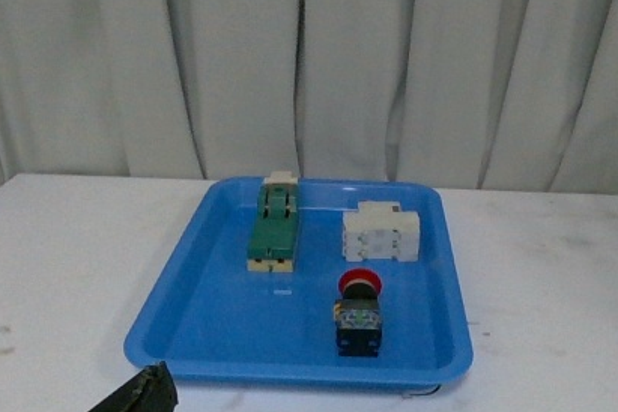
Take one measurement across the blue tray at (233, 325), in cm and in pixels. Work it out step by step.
True size ≈ 26.5 cm
Edge pixels: (162, 273), (461, 290)
Apparent size = √((461 − 162)² + (290 − 273)²) = 299 px
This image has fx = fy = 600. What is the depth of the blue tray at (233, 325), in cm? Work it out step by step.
Depth = focal length × true size ÷ apparent size = 600 × 26.5 ÷ 299 = 53.2 cm
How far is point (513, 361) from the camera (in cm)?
50.3
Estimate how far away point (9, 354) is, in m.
0.485
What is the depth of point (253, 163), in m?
0.746
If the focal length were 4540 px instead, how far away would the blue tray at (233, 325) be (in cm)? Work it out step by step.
Depth = focal length × true size ÷ apparent size = 4540 × 26.5 ÷ 299 = 402.4 cm
